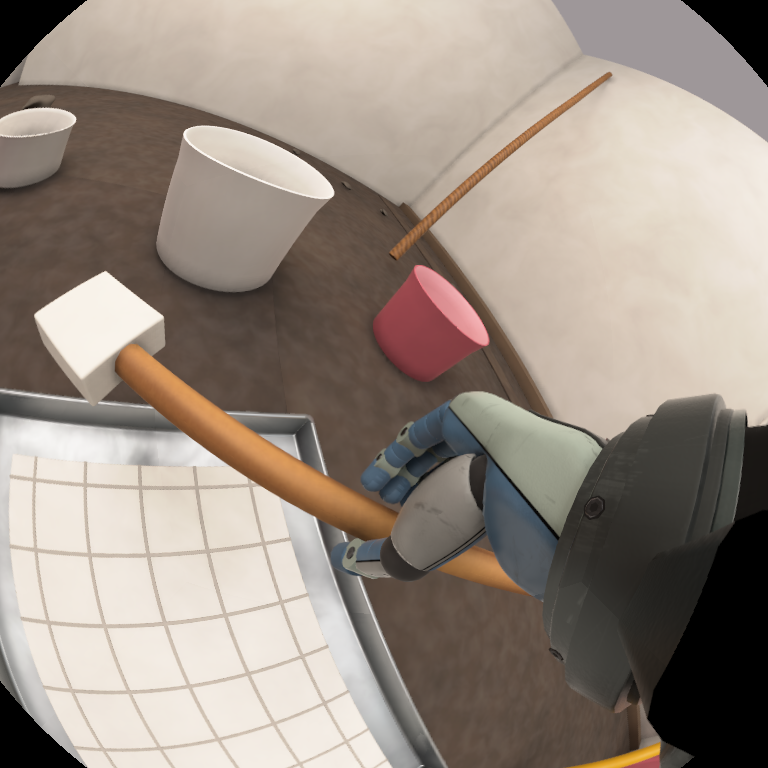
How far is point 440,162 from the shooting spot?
188.6 centimetres

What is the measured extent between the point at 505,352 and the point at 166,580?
1.531 metres

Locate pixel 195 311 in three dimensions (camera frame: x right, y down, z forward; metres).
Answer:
(-0.299, -0.115, 0.388)

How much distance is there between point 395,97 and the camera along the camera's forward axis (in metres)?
1.333

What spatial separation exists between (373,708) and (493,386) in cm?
104.4

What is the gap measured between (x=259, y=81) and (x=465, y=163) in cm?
164.7

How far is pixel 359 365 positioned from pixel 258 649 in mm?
519

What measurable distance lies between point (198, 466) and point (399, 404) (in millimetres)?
418

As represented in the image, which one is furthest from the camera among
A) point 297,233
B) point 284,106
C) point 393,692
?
point 284,106

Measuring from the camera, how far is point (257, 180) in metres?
0.291

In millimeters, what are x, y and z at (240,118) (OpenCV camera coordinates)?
(-930, -1720, 1170)

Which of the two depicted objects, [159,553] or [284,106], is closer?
[159,553]

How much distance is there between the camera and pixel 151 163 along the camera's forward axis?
488 millimetres

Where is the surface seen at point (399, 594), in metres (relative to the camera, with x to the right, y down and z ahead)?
(0.023, 0.309, 0.352)

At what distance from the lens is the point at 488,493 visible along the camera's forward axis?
6.3cm

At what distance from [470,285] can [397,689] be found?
1.793 m

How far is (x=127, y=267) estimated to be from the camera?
325mm

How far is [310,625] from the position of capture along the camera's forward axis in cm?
24.0

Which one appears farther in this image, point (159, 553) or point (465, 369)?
point (465, 369)

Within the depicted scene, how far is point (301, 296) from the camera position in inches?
23.78

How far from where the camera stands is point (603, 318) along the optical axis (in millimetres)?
1110

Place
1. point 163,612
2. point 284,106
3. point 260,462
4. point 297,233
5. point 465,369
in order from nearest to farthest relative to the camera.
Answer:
point 260,462 → point 163,612 → point 297,233 → point 465,369 → point 284,106
